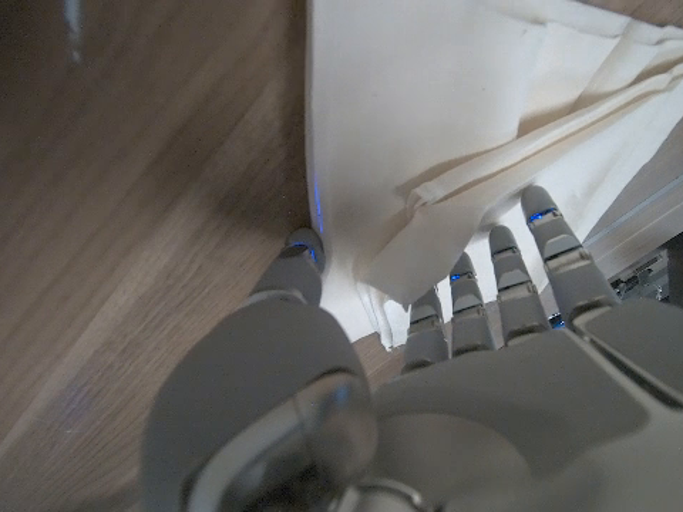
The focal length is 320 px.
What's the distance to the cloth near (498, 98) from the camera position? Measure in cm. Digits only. 12.4
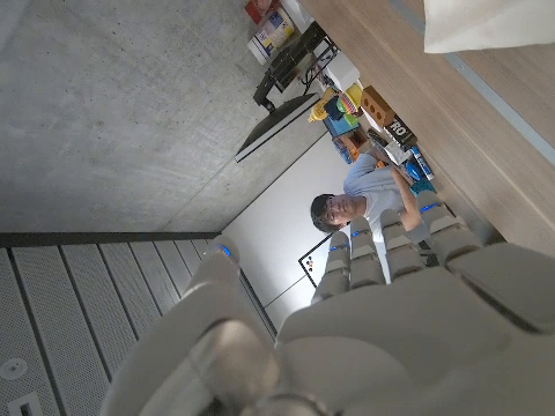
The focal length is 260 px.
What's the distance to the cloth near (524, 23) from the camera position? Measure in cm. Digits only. 15.4
